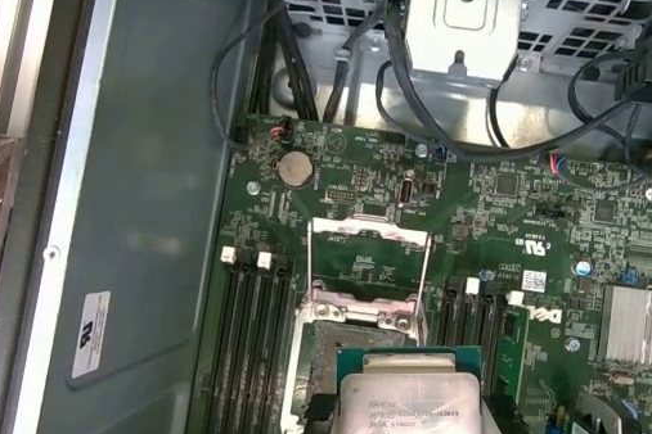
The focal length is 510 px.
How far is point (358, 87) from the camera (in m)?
0.317
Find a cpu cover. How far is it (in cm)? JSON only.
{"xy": [368, 253], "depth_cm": 29.5}
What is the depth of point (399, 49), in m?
0.230
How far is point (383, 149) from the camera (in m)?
0.300
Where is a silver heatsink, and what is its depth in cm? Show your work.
Location: (648, 328)
Edges: (640, 366), (649, 290)
Size in pixels = √((649 - 640)² + (366 - 290)²) = 77 px
Actual size ≈ 4.3 cm
Depth = focal length · actual size / size in pixels = 510 · 4.3 / 77 = 28.5 cm
